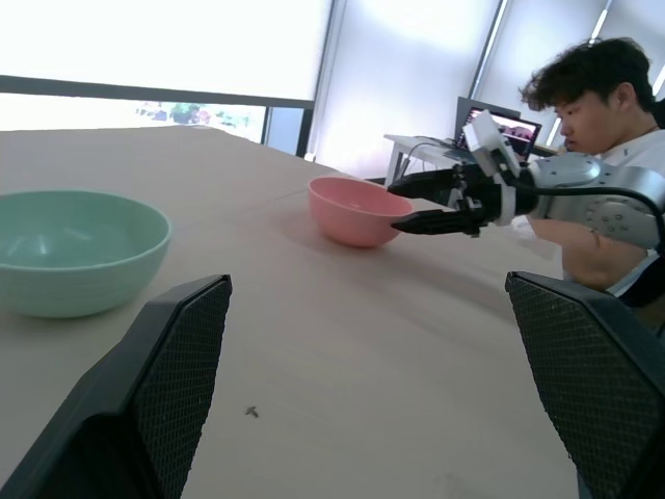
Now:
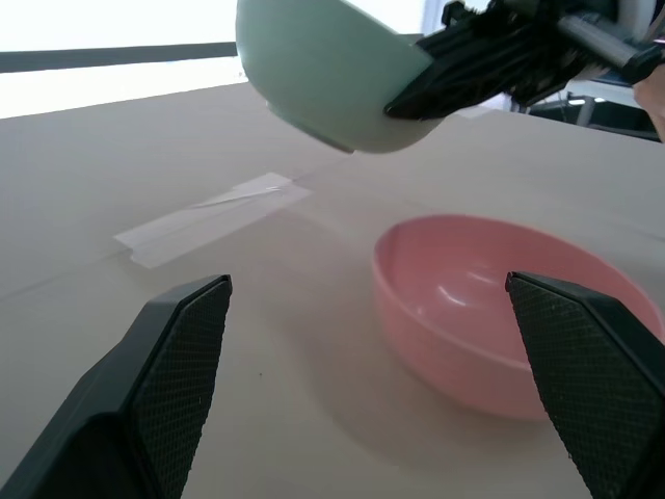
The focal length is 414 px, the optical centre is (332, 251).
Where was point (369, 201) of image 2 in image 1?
[212, 264]
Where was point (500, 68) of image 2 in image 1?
moved
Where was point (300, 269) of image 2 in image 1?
[108, 340]
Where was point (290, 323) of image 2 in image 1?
hidden
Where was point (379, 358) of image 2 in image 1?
hidden
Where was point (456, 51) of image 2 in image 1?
moved
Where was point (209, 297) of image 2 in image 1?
on the gripper
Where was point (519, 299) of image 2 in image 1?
on the gripper
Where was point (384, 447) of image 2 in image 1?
out of view
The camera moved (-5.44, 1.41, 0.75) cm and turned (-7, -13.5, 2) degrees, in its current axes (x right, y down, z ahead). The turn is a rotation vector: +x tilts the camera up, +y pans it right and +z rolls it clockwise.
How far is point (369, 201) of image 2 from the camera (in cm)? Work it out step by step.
Match in image 1: (212, 264)
Lens distortion: small
With the camera's turn undone = (212, 264) rotated by (7, 13.5, -2) degrees = (312, 216)
Parallax in x = 312 − 369 = -57 px
Pixels from centre = 312 − 332 = -20 px
Depth = (focal length × move right − pixels from centre × move ahead) ÷ parallax = (414 × (-5.44) − (-20) × 0.75) ÷ (-57) = (-2252.16 − (-15)) ÷ (-57) = -2237.16 ÷ (-57) = 39.2 cm
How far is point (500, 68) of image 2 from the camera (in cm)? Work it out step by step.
Match in image 1: it moved, so can't triangulate
Depth ≈ 17.9 cm
